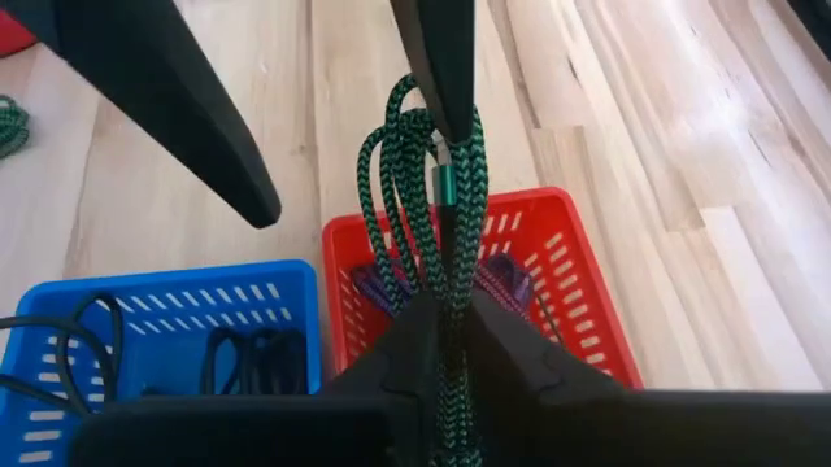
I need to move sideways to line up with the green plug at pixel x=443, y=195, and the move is 4 mm to the left.
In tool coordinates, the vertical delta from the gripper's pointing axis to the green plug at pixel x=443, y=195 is 33 mm up.
